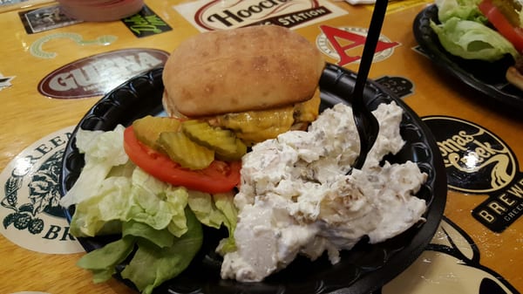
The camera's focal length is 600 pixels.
the burger sandwich - width: 10.2 centimetres
the pickle slice located at (215, 140) longest visible dimension: 4.3 centimetres
the tomato slice located at (179, 174) estimated length: 7.1 centimetres
the potato salad located at (321, 194) depth from viewpoint: 32.8 centimetres
